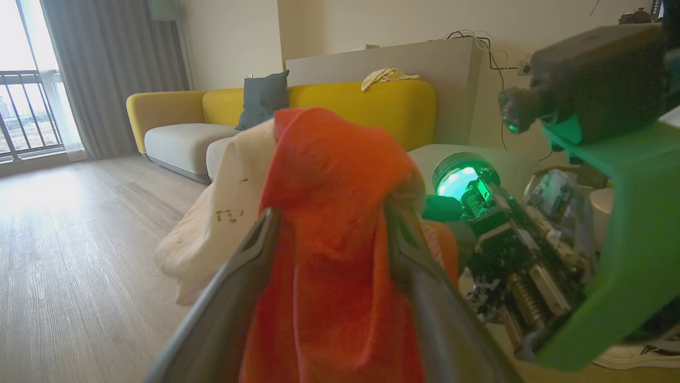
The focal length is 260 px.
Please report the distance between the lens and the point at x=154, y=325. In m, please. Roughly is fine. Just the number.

0.73

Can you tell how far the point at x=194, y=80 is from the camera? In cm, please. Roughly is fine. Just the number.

311

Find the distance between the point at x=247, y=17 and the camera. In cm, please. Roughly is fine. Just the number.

225

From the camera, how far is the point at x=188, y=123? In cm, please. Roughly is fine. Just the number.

221

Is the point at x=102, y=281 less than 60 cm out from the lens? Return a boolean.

False

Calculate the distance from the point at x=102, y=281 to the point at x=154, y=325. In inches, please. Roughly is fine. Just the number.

14

